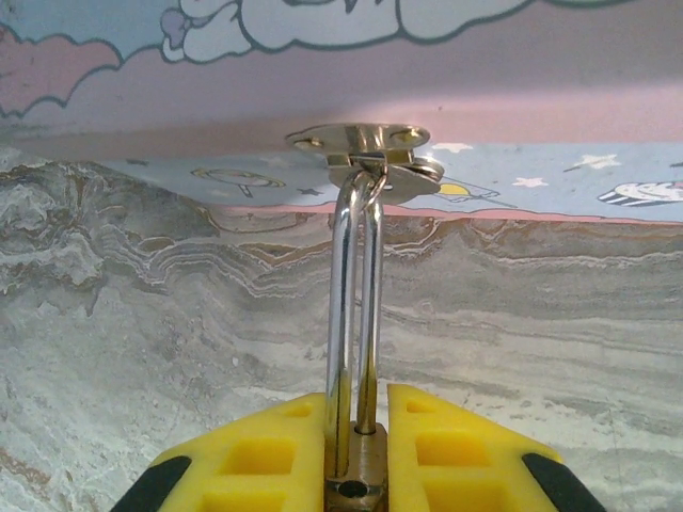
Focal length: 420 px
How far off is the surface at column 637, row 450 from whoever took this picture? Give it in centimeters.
About 9.9 centimeters from the camera.
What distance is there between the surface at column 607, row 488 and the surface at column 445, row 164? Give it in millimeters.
About 89 millimeters, straight-line.
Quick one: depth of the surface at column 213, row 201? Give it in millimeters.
The depth is 136 millimeters.
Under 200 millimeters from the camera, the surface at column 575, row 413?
Yep
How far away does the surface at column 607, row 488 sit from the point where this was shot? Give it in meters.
Around 0.100 meters.
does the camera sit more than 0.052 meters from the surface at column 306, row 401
Yep
